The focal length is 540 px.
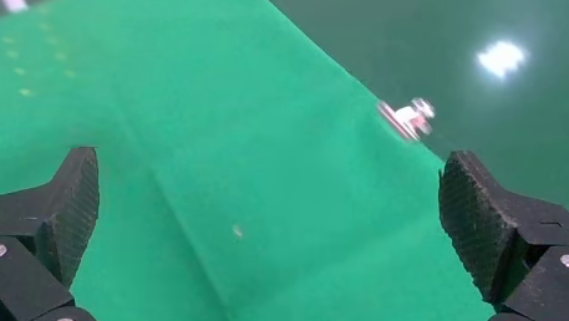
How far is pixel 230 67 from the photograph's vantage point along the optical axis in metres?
0.85

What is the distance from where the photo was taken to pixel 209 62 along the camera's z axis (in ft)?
2.85

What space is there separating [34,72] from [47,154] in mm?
218

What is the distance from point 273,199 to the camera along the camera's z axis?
68.1cm

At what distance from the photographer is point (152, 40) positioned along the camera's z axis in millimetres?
930

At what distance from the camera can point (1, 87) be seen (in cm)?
90.4

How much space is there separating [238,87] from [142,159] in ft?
0.60

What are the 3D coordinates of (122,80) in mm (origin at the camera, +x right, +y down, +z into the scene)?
(-268, -133, 873)

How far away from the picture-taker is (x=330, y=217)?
0.65 m

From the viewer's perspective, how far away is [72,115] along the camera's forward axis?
0.83 metres

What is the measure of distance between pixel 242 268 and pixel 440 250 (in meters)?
0.22

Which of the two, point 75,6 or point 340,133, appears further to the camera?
point 75,6

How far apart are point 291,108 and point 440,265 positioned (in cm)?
30.3

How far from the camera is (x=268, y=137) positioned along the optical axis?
750 mm

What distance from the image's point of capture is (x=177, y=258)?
2.119ft

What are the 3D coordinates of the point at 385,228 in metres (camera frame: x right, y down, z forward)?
(0.112, 0.076, 0.631)

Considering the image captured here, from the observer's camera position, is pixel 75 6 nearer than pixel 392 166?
No

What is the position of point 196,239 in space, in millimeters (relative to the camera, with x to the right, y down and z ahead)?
(-108, 96, 658)

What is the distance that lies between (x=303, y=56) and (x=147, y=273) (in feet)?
1.34

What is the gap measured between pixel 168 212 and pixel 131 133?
16.6 centimetres
